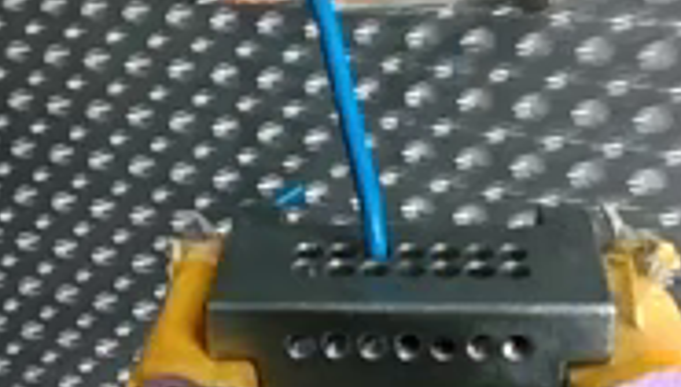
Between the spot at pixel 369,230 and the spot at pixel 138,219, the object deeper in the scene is the spot at pixel 138,219.
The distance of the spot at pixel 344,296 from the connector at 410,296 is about 0.7cm.
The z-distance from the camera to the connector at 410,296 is 11.9cm.
